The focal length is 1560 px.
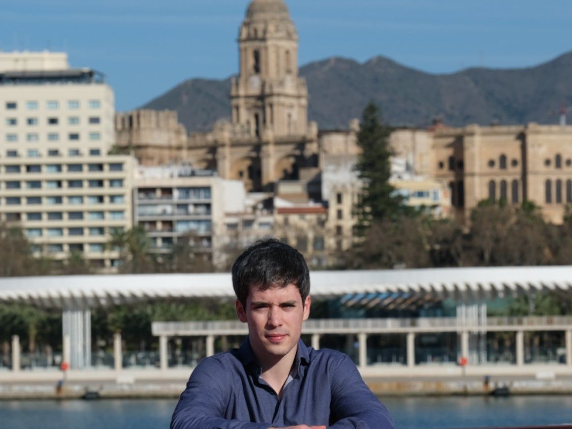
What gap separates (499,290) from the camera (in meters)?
53.7

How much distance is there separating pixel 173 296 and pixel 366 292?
271 inches

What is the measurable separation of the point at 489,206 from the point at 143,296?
2733 cm

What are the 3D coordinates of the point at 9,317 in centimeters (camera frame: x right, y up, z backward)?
(-1024, -382, -5754)

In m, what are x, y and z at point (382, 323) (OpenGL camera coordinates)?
(3.28, -3.69, -52.86)

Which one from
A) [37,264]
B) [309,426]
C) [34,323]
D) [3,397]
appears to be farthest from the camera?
[37,264]

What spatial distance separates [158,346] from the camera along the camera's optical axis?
60739 millimetres

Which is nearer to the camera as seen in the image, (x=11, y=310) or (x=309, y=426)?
(x=309, y=426)

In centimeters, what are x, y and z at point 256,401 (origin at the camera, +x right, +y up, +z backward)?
(-8, -51, -426)

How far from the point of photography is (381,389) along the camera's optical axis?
48269 millimetres

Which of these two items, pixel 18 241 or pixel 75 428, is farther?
pixel 18 241

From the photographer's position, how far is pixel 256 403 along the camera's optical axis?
426 centimetres

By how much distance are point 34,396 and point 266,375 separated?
45971mm

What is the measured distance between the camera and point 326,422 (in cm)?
428

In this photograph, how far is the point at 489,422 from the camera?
129 feet

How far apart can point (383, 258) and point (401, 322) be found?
17.8 metres

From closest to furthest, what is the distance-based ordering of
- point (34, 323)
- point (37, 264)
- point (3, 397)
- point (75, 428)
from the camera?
point (75, 428) < point (3, 397) < point (34, 323) < point (37, 264)

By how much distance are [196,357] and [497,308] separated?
11596mm

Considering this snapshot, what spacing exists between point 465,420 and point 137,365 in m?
17.1

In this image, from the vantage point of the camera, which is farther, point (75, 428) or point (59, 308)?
point (59, 308)

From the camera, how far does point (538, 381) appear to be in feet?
157

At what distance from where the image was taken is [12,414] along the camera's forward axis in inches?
1739

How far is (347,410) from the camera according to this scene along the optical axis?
4227mm
